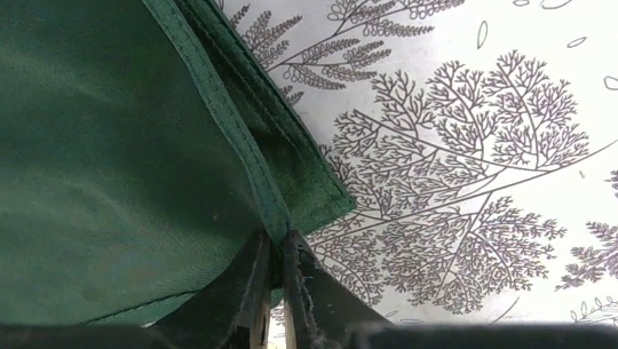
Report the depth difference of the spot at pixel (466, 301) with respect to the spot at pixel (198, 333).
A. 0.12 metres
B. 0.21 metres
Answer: A
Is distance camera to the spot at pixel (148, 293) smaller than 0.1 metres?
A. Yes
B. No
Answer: B
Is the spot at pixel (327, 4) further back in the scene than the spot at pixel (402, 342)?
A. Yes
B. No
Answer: A
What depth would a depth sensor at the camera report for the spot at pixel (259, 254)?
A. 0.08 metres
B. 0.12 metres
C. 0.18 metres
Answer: B
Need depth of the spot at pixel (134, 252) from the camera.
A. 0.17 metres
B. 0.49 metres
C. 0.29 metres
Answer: A
